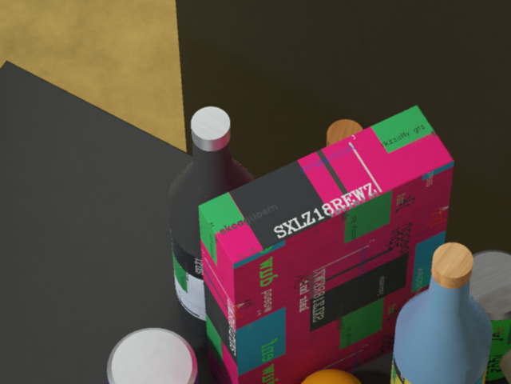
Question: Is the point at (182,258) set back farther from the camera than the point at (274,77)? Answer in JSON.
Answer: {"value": false}

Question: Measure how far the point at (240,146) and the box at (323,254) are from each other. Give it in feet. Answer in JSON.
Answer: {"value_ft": 3.1}

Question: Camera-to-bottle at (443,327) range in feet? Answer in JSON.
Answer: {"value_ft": 5.8}

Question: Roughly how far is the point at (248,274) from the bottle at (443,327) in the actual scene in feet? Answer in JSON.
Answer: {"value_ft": 0.5}

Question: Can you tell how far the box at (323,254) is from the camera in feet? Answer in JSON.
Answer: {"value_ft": 5.9}

